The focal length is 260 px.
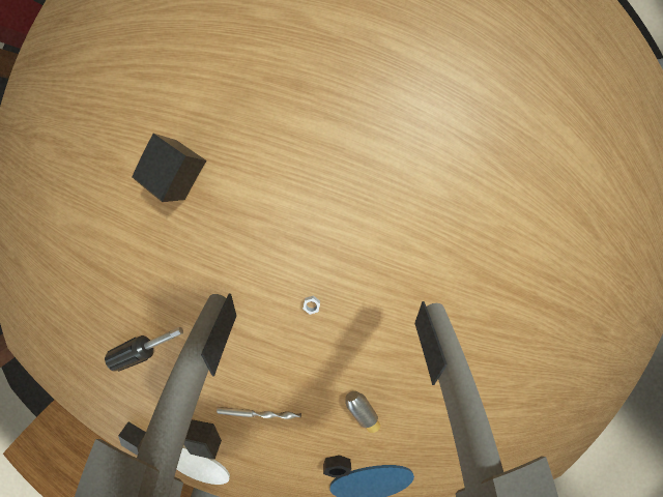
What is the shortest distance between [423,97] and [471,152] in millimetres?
47

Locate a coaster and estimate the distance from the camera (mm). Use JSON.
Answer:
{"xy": [373, 481], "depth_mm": 211}

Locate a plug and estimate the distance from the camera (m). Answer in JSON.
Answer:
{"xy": [363, 411], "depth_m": 0.165}

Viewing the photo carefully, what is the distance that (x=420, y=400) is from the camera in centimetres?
18.5

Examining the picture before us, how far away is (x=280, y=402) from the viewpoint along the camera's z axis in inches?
7.10

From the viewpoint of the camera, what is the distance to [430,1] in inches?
4.60

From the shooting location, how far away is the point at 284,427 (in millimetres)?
188

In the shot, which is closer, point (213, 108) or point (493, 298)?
point (213, 108)

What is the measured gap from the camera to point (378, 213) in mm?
151

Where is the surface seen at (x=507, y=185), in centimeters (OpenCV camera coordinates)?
(12.2, -4.4, 14.8)

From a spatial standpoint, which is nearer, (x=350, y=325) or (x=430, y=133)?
(x=430, y=133)

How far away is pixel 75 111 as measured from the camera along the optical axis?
122 mm

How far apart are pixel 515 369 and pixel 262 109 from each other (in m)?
0.297

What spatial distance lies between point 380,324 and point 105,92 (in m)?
0.279

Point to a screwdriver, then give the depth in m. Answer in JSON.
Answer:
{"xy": [137, 350], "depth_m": 0.148}

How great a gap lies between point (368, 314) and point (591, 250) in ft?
0.761

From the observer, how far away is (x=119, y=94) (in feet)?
0.408

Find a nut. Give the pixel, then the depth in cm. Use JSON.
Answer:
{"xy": [309, 309], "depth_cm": 16.0}

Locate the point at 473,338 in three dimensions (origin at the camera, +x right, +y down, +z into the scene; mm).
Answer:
(111, 70, 173)

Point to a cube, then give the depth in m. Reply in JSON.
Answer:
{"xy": [168, 169], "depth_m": 0.114}

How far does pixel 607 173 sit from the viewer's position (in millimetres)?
145
